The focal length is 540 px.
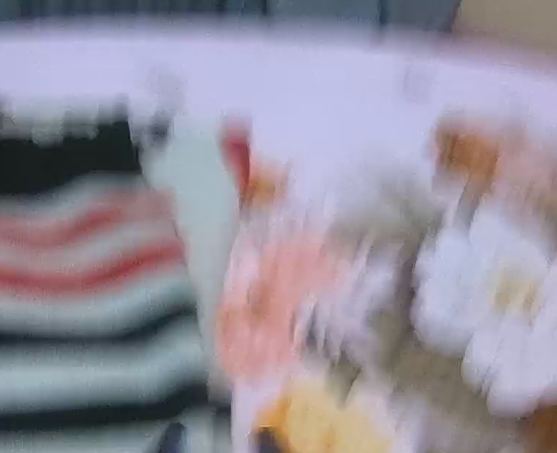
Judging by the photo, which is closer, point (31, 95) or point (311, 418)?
point (311, 418)

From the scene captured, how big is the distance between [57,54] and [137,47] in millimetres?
79

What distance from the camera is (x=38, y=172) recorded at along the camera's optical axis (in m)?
0.321

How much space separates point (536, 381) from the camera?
0.837 feet

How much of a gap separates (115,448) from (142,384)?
32mm

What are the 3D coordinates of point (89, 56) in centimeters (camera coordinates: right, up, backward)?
(-17.6, 16.8, -48.4)

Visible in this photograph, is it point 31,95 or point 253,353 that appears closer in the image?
point 253,353

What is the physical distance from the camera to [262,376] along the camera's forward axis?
231mm

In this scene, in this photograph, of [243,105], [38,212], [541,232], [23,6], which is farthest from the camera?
[23,6]

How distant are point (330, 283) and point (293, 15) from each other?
1.394m

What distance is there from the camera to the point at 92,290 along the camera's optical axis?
0.248 meters

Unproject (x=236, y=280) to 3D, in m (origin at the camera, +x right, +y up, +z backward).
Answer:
(-0.021, -0.027, -0.275)

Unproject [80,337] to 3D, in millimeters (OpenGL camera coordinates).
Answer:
(-87, -47, -223)

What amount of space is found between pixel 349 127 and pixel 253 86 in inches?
3.75

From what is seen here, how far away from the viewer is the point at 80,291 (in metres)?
0.246

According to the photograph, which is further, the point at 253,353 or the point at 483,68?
the point at 483,68

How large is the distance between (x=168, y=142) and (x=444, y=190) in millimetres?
197

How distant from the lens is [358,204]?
0.347 m

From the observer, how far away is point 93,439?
18.7 cm

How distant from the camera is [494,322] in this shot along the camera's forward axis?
28.3cm

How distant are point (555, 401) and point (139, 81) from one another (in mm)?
390

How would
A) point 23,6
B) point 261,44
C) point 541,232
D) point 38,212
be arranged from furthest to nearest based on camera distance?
point 23,6, point 261,44, point 541,232, point 38,212

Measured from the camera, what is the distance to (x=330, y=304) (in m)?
0.272
